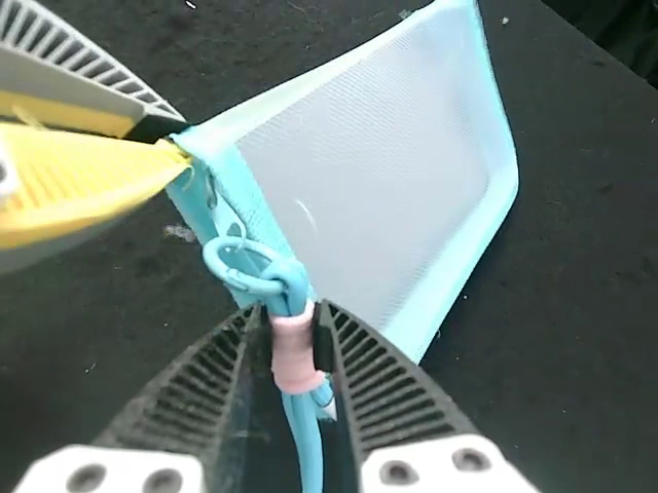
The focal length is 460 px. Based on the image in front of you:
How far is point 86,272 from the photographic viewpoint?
224 mm

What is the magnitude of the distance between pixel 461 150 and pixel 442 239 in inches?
2.50

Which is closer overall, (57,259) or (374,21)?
(57,259)

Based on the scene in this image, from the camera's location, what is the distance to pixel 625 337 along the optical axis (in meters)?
0.25

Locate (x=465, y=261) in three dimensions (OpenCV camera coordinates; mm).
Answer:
(62, 7, 226)

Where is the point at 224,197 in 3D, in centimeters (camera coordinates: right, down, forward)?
(-3.3, -1.5, 13.7)

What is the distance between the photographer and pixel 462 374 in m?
0.23

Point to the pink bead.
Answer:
(292, 356)

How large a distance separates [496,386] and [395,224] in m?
0.10

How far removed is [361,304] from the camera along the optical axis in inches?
7.37

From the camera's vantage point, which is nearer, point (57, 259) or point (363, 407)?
point (363, 407)

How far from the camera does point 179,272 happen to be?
231 mm

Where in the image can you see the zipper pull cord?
[288,279]

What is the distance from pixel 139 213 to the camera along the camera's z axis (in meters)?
0.24

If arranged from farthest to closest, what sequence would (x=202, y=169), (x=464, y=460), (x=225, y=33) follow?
(x=225, y=33)
(x=202, y=169)
(x=464, y=460)

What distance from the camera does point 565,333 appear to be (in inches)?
9.69

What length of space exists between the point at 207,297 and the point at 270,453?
78mm

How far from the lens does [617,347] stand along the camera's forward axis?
247 millimetres

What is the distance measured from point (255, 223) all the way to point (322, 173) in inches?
1.67
